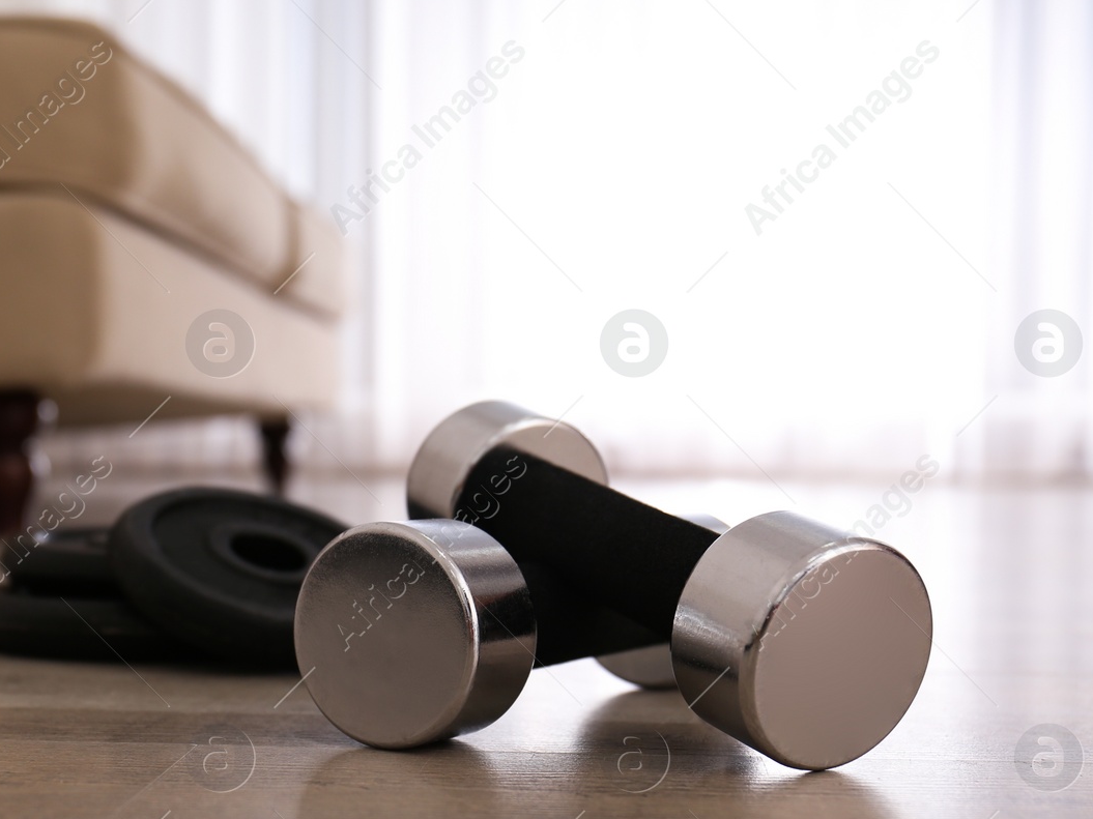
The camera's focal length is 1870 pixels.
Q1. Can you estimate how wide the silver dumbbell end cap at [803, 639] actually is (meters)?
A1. 0.071 m

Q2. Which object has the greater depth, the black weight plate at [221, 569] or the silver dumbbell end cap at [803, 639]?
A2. the black weight plate

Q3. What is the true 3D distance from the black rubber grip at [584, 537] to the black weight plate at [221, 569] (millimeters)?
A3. 162 mm

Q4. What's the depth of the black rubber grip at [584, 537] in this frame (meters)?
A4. 0.604 m

